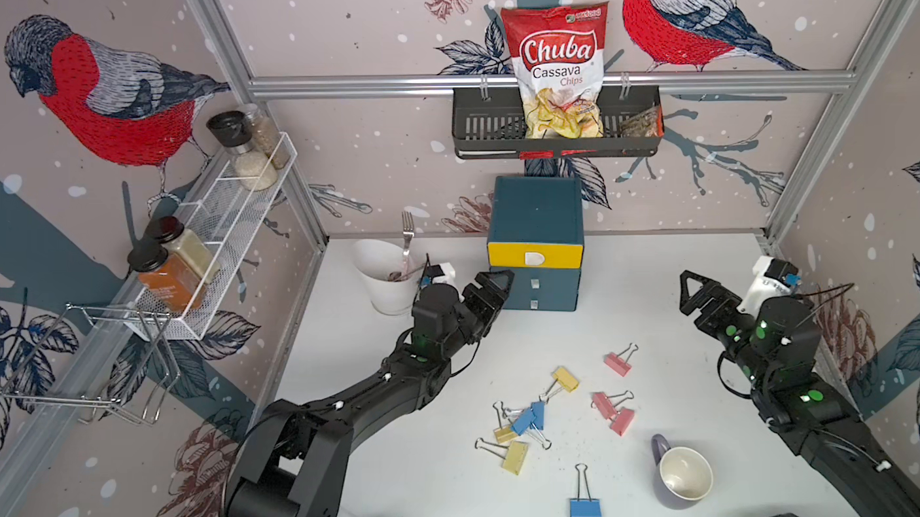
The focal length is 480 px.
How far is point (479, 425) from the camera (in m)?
0.907
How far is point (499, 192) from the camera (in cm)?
101.2
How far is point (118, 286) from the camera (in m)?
0.670
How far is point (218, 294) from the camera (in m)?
0.712
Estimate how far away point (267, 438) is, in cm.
46.6
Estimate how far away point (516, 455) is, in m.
0.859
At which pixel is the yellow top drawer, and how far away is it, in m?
(498, 254), 0.932 m
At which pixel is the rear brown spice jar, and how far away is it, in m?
(265, 135), 0.861 m
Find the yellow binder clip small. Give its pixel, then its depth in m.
(504, 431), 0.901 m
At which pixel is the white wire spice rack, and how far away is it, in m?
(229, 211), 0.839 m
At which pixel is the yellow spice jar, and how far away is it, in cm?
(186, 244), 67.6 cm
